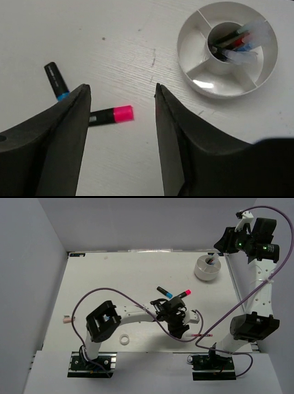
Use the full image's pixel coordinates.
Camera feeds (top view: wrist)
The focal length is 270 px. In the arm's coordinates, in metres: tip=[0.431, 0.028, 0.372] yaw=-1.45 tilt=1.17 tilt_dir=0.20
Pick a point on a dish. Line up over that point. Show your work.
Dish: at (258, 73)
Going straight down, the gripper lands at: (165, 122)
Error right in the image ≈ 0.158 m
Error up in the image ≈ 0.076 m
Image right, in the arm's axes = (cos(yaw), sin(yaw)) = (cos(-1.45), sin(-1.45)) = (0.121, -0.993)
Image up, in the arm's axes = (-sin(yaw), cos(yaw)) = (0.993, 0.121)
Move = error right × image right + error up × image up = 0.158 × (0.121, -0.993) + 0.076 × (0.993, 0.121) = (0.095, -0.148) m
Goal = tip + move = (0.431, 0.028) + (0.095, -0.148) = (0.526, -0.120) m
Length of the move = √(0.095² + (-0.148)²) = 0.176 m
Already lined up (within 0.02 m)? 0.176 ≥ 0.02, so no
